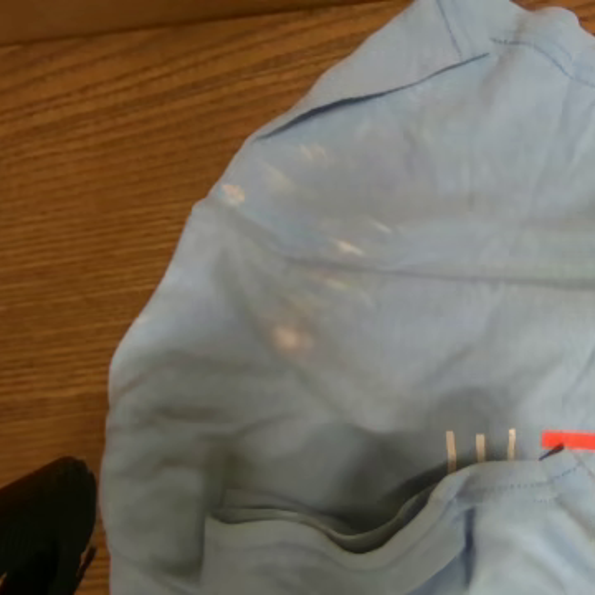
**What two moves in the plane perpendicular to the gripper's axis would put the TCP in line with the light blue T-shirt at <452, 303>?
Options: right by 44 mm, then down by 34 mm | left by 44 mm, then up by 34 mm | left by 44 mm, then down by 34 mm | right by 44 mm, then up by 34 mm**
right by 44 mm, then down by 34 mm

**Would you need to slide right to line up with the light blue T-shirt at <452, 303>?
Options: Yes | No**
Yes

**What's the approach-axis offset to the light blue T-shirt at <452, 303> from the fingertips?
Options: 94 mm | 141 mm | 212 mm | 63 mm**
141 mm

